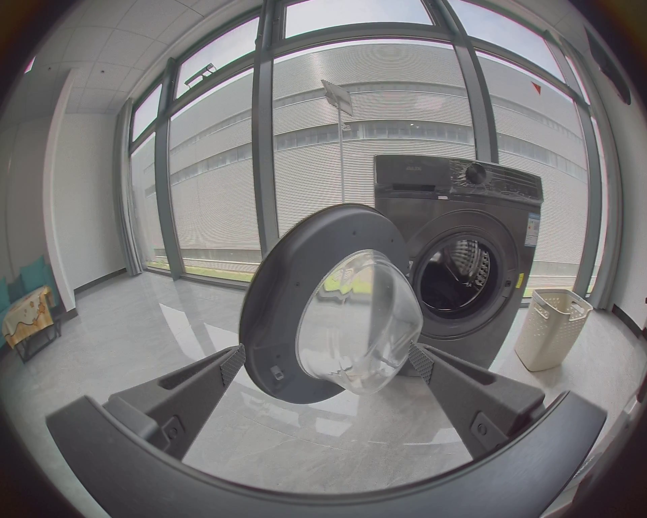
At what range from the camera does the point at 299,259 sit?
23.3 cm

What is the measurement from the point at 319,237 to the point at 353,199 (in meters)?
0.945

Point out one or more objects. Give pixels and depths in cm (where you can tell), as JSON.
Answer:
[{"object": "small table", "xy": [27, 316]}, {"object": "open door", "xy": [284, 304], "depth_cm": 23.3}]

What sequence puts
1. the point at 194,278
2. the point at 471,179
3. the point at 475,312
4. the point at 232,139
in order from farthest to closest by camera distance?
the point at 194,278
the point at 232,139
the point at 475,312
the point at 471,179

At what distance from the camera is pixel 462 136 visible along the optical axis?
77.9 centimetres

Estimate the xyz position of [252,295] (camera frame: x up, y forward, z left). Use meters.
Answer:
(-0.049, 0.224, 0.093)

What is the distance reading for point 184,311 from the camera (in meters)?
1.132

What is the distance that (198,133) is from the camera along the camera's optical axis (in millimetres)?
1246

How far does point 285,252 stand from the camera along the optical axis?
231 millimetres

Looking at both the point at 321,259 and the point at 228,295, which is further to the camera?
the point at 228,295

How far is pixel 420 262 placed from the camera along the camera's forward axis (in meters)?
0.481

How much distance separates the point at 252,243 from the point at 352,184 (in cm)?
92.0

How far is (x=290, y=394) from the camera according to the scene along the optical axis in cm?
27.3

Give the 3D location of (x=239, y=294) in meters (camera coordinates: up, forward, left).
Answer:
(-0.311, 1.422, 0.718)

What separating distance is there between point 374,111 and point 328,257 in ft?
3.866

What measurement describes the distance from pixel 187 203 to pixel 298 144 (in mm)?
1324

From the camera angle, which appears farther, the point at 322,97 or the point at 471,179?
the point at 322,97

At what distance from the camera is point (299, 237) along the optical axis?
0.238 m
